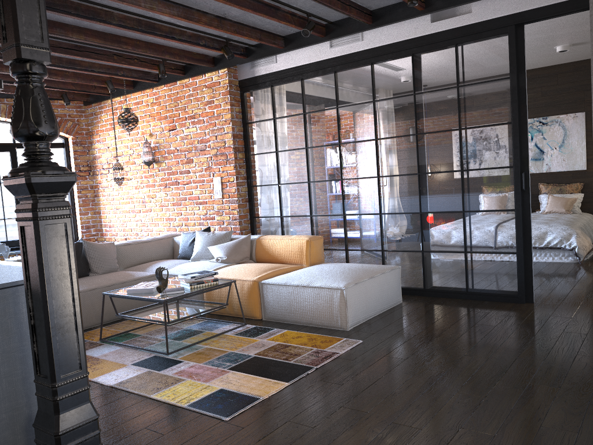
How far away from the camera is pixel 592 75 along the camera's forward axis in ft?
2.46

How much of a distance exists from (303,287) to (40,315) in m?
2.51

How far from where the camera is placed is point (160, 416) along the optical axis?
270 centimetres

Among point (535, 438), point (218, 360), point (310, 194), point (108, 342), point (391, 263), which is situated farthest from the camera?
point (310, 194)

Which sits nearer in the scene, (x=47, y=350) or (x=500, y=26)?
(x=47, y=350)

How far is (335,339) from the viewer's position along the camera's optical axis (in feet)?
12.5

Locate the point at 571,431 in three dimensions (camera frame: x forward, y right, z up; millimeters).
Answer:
(2252, 1207, -901)

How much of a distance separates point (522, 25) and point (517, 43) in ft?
0.47

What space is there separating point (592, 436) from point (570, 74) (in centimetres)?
703

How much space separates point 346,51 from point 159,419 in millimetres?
3953

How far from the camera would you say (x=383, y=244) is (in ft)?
17.1

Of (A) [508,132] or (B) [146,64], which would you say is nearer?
(A) [508,132]

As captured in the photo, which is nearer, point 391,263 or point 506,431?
point 506,431

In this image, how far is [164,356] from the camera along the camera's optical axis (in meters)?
3.68

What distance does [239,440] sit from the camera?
7.80 feet

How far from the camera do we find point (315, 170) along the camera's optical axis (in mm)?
5620

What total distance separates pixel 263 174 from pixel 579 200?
488 cm

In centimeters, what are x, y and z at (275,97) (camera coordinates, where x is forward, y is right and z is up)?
(584, -23, 146)

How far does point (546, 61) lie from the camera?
7.56 m

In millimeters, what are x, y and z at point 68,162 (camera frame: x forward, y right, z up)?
(7781, -3461, 959)

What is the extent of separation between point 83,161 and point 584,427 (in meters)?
7.28

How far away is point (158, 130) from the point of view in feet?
22.2

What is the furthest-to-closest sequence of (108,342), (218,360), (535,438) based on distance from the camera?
(108,342)
(218,360)
(535,438)
